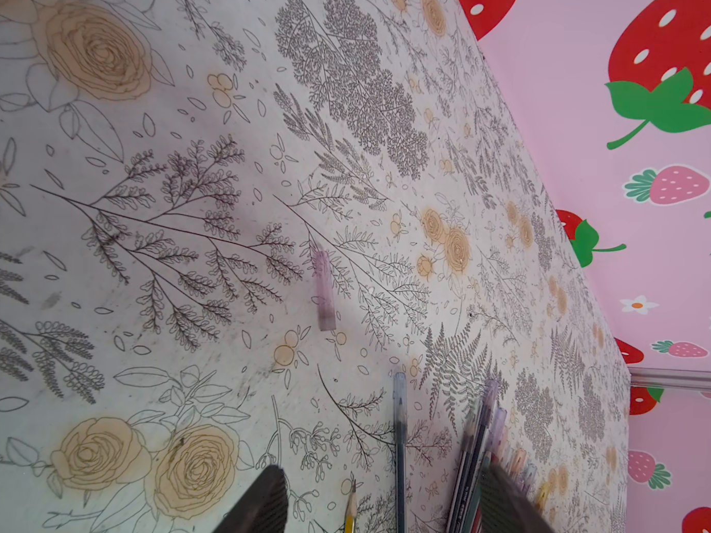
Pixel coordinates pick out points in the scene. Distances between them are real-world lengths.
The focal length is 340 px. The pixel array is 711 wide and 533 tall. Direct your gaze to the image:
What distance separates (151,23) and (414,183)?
0.196 m

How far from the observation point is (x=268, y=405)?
193 mm

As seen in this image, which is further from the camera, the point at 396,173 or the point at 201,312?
the point at 396,173

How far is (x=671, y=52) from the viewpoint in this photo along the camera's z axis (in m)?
0.364

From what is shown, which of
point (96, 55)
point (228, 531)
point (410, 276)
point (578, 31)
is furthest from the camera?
point (578, 31)

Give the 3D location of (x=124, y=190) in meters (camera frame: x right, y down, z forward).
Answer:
(-0.102, -0.031, 0.166)

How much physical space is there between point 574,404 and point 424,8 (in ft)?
1.736

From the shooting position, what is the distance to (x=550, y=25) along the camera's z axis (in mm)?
396

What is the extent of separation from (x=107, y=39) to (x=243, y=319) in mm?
134

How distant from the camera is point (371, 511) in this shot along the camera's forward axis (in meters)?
0.227

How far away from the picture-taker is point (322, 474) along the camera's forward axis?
0.680 feet

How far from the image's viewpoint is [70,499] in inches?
5.52

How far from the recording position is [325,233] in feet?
0.765

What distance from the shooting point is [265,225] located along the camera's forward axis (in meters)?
0.207

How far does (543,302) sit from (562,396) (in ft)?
0.436

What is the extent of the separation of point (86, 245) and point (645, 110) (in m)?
0.571

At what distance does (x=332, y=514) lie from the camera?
8.18 inches

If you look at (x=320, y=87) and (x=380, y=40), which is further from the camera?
(x=380, y=40)

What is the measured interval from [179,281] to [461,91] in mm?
337

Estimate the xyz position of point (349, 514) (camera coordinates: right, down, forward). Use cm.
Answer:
(-0.3, 14.6, 21.2)

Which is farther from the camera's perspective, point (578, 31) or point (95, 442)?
point (578, 31)

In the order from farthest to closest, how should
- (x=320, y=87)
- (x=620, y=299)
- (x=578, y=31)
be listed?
1. (x=620, y=299)
2. (x=578, y=31)
3. (x=320, y=87)

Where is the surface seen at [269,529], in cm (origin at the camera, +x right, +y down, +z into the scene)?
(-1.9, 5.7, 7.9)
